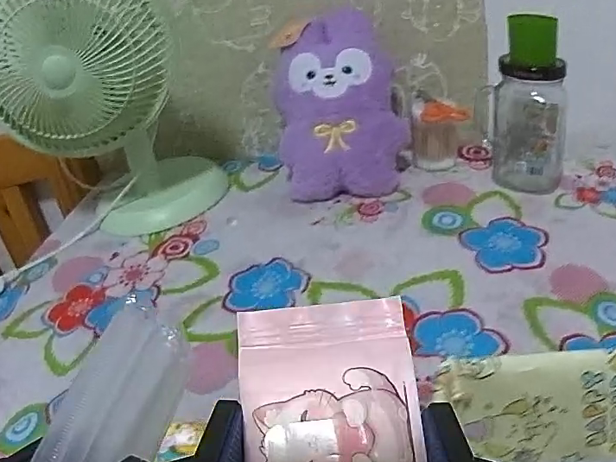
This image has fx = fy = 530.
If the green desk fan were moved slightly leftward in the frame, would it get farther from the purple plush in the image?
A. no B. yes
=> B. yes
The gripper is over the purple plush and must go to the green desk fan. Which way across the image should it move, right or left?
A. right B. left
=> B. left
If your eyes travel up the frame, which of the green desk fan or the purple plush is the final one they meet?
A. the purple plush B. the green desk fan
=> B. the green desk fan
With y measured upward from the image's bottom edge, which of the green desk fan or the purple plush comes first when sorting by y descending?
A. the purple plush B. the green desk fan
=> B. the green desk fan
